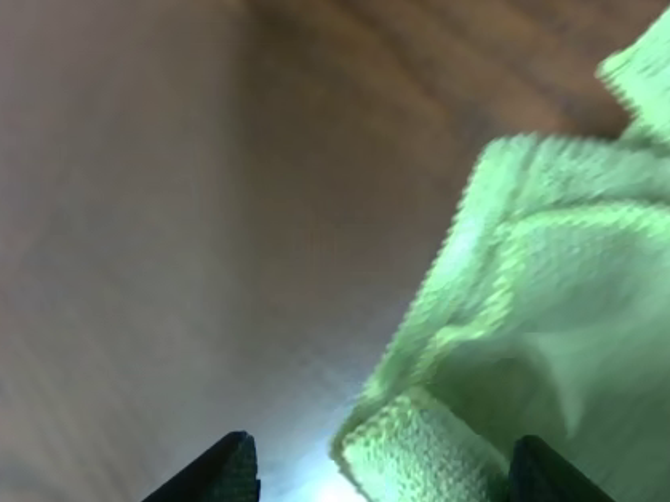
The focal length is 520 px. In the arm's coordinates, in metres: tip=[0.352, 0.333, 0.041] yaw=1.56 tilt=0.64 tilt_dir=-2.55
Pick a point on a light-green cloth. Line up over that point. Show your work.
Light-green cloth: at (650, 322)
Where the gripper would land: (400, 462)
Error right in the image ≈ 0.048 m
Error up in the image ≈ 0.029 m
Image right, in the arm's axes = (cos(yaw), sin(yaw)) = (cos(1.56), sin(1.56)) = (0.011, 1.000)
Image up, in the arm's axes = (-sin(yaw), cos(yaw)) = (-1.000, 0.011)
Move = error right · image right + error up · image up = 0.048 · (0.011, 1.000) + 0.029 · (-1.000, 0.011) = (-0.028, 0.048) m
New position = tip + move = (0.352, 0.333) + (-0.028, 0.048) = (0.324, 0.381) m
Length of the move = √((-0.028)² + 0.048²) = 0.056 m
Lined up already (within 0.02 m)? 0.056 ≥ 0.02, so no
